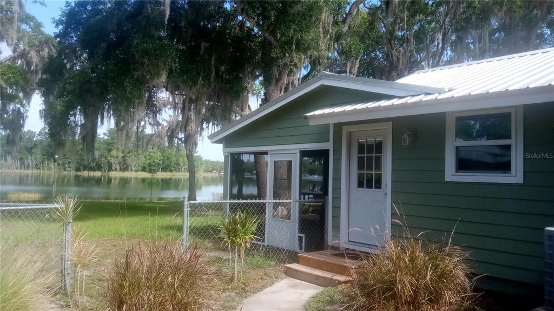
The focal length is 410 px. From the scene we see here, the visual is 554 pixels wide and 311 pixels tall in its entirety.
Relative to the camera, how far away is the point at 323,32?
46.7 ft

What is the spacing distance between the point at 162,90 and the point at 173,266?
12.2 meters

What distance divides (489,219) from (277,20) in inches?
395

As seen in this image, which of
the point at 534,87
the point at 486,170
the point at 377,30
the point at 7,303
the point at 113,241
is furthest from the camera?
the point at 377,30

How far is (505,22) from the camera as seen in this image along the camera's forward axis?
17.1 metres

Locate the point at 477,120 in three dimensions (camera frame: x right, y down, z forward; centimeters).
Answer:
(263, -45, 531)

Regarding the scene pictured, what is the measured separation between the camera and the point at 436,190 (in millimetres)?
5688

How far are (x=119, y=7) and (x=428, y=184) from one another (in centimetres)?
1279

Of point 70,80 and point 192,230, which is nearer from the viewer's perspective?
point 192,230

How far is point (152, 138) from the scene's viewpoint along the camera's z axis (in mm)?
20422

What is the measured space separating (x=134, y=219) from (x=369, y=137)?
30.4ft

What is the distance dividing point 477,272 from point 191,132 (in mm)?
12927

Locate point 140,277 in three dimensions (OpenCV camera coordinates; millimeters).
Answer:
(-1257, 1125, 3752)

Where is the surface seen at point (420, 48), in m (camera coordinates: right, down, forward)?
(6.87, -5.14, 19.48)

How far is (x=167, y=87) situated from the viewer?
47.3ft

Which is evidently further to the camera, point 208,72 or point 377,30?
point 377,30

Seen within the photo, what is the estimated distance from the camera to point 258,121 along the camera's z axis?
8.94 meters

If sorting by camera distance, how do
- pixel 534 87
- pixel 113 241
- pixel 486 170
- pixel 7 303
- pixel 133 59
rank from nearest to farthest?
pixel 7 303 < pixel 534 87 < pixel 486 170 < pixel 113 241 < pixel 133 59

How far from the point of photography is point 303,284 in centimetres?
600

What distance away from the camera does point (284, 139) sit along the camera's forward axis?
8.36 m

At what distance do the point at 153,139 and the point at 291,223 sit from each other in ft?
46.5

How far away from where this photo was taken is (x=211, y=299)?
426cm

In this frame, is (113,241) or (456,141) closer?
(456,141)
